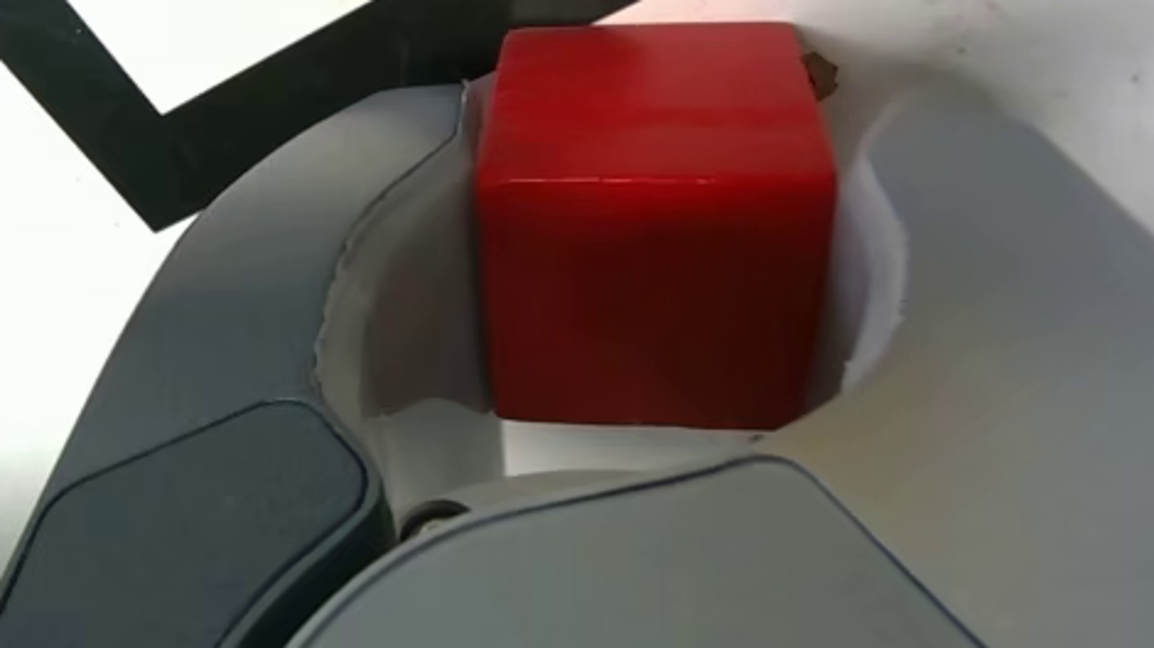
Could you tell me the width of the red cube seen at (x=656, y=158)? -> ~37 mm.
the depth at the red cube seen at (x=656, y=158)? -> ~105 mm.
